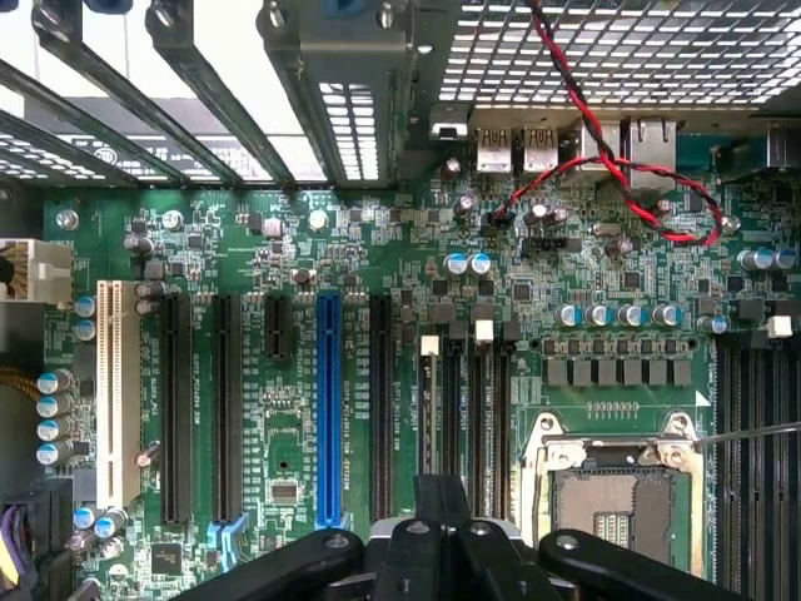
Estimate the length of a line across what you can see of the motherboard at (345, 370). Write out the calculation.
Actual size ≈ 27.2 cm
Edges: (45, 381), (719, 357)
Size in the image = √((719 - 45)² + (381 - 357)²) = 674 px
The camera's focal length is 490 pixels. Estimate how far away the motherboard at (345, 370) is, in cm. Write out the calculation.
Distance from the camera = focal length · actual size / size in the image = 490 · 27.2 / 674 = 19.8 cm
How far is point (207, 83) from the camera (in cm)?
10.7
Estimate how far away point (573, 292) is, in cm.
20.3
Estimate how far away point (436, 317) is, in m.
0.195
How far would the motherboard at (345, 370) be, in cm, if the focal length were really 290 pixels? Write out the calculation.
Distance from the camera = focal length · actual size / size in the image = 290 · 27.2 / 674 = 11.7 cm
